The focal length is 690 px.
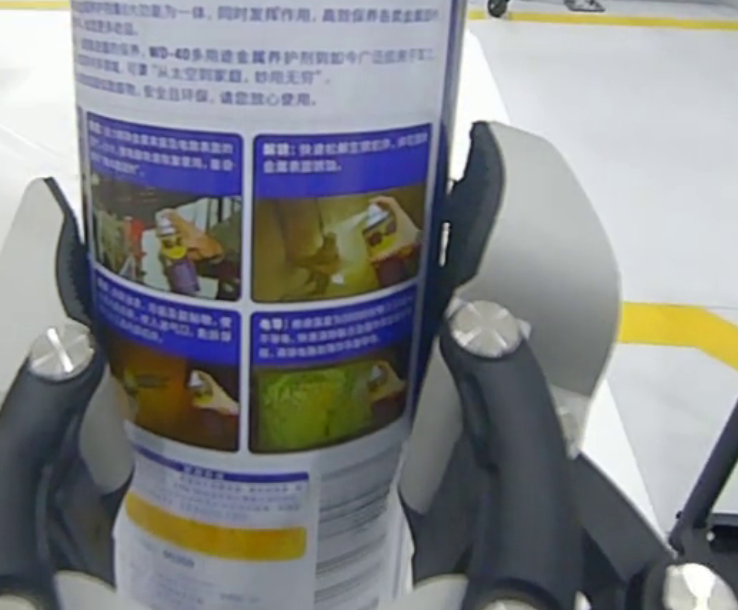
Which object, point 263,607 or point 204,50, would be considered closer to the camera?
point 204,50

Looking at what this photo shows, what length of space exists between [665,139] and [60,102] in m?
1.551

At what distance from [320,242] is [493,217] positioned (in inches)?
0.95

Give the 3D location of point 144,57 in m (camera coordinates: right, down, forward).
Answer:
(-0.028, -0.030, 0.080)

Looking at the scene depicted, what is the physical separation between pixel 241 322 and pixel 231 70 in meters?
0.034

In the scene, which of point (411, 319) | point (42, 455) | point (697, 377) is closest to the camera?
point (42, 455)

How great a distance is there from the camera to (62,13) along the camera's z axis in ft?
1.509

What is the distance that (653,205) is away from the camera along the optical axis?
4.626 feet

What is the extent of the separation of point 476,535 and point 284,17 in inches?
2.38

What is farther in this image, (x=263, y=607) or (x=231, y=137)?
(x=263, y=607)

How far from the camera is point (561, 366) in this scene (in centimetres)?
9.3

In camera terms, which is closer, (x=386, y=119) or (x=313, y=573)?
(x=386, y=119)

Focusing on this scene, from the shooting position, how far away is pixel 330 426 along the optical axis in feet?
0.338

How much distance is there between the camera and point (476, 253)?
0.095m

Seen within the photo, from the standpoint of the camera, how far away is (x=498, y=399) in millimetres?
81

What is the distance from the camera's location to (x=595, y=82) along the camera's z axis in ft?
6.145

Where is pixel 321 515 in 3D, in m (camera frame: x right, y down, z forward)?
(-0.008, 0.032, 0.110)

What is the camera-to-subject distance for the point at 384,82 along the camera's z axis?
85 millimetres

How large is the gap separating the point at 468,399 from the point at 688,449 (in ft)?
3.281

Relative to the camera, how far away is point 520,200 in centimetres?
9.5

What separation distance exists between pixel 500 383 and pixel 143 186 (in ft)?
0.168

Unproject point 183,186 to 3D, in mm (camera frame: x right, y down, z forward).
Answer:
(-24, -15, 85)

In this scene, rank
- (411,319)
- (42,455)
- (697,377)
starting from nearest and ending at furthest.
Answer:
(42,455) → (411,319) → (697,377)
